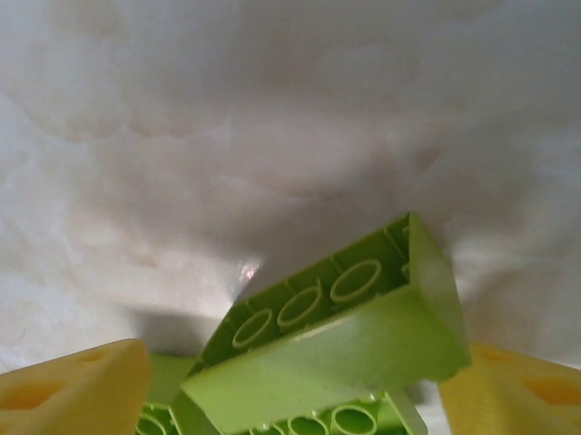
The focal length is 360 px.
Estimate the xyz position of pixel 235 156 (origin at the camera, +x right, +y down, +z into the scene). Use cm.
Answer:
(-1.4, -1.7, 9.2)

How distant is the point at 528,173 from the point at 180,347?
121 mm

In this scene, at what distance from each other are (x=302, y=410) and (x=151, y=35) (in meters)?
0.094

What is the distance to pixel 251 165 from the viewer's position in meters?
0.092

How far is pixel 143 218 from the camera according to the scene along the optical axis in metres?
0.110

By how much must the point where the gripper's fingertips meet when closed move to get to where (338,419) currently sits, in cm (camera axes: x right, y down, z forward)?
(1.3, 2.3, 1.2)

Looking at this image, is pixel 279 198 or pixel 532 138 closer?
pixel 532 138

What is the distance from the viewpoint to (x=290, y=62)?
0.078 metres

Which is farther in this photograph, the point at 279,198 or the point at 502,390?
the point at 279,198

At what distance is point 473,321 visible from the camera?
0.305ft

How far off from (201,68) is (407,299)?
0.226 ft

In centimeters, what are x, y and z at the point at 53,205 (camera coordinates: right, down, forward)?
(-8.0, -0.5, 11.9)

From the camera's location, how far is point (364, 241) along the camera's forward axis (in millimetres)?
90

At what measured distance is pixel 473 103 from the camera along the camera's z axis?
2.83 inches

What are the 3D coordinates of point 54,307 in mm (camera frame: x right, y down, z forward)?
(-96, 35, 144)

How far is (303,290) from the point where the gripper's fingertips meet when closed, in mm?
17

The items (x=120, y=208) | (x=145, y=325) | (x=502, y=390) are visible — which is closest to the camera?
(x=502, y=390)

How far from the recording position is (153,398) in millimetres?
112

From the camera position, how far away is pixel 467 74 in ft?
0.230

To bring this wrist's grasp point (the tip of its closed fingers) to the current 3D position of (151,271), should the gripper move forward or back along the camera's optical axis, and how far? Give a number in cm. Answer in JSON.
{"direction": "forward", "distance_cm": 2.5}

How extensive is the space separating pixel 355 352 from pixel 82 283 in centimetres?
11.1

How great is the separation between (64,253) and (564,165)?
0.150 metres

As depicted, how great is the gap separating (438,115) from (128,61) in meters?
0.076

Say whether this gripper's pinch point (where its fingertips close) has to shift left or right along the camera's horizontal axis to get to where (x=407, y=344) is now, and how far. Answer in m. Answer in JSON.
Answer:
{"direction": "right", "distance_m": 0.020}

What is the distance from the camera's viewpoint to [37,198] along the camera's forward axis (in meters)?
0.120

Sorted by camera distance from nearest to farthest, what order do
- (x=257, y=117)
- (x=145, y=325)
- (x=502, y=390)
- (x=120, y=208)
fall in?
1. (x=502, y=390)
2. (x=257, y=117)
3. (x=120, y=208)
4. (x=145, y=325)

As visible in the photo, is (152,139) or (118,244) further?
(118,244)
